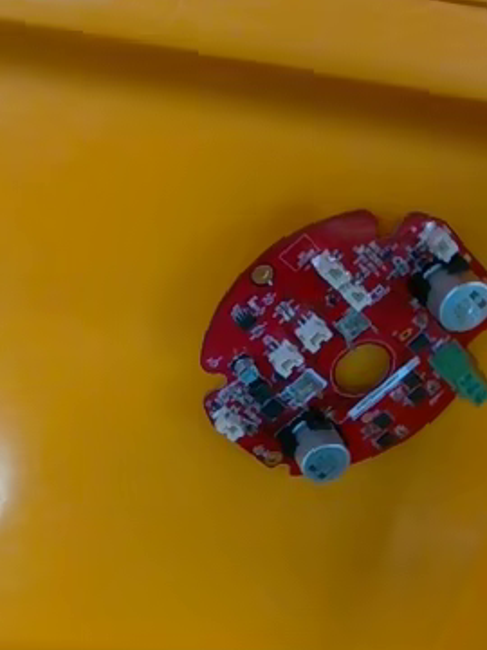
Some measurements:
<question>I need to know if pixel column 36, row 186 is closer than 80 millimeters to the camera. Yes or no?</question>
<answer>no</answer>
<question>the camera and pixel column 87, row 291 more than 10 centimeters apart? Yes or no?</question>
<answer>yes</answer>
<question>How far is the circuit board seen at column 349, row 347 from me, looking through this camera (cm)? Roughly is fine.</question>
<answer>Estimated at 22 centimeters.</answer>
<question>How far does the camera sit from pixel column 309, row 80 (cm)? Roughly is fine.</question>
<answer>Somewhere near 20 centimeters.</answer>
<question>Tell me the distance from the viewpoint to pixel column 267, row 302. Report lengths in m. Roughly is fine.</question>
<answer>About 0.21 meters from the camera.</answer>
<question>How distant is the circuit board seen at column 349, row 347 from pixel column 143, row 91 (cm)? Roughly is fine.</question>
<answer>Roughly 10 centimeters.</answer>
